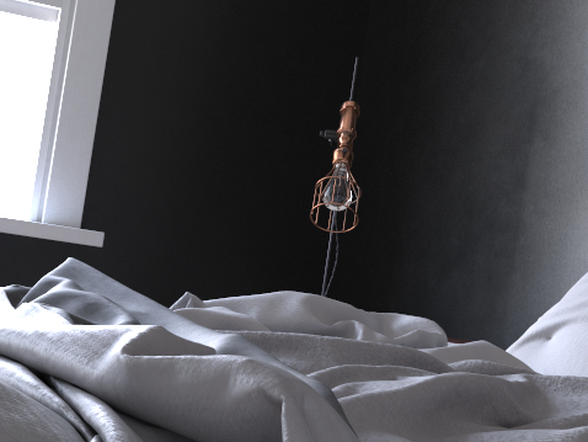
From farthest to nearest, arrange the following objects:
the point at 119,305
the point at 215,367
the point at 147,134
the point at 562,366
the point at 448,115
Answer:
the point at 147,134
the point at 448,115
the point at 562,366
the point at 119,305
the point at 215,367

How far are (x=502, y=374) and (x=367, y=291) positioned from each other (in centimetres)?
312

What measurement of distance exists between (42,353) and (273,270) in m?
4.31

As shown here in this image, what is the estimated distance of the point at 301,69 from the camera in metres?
5.60

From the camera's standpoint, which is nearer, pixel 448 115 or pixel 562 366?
pixel 562 366

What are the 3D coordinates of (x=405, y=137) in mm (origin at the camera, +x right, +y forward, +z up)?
(526, 5240, 398)

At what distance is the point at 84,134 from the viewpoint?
4.98 metres

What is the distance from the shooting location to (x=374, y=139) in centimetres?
551

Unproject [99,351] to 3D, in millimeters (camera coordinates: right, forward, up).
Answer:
(-214, 1184, -143)

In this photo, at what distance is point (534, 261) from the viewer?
13.9 ft

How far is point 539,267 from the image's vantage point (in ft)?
13.8

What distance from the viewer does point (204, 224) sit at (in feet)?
17.7

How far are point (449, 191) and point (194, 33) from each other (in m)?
1.50

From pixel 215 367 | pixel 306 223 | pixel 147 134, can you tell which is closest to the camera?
pixel 215 367

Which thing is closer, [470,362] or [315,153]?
[470,362]

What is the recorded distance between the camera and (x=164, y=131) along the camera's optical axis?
5.29 m

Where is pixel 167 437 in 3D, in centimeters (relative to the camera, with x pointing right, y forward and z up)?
(-13, 112, -22)

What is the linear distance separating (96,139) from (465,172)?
173 centimetres

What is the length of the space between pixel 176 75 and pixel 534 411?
360 centimetres

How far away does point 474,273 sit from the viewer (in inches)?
180

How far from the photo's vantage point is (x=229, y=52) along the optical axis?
5.43 m

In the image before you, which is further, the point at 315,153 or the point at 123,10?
the point at 315,153

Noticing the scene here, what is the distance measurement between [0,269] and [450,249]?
2.04 m
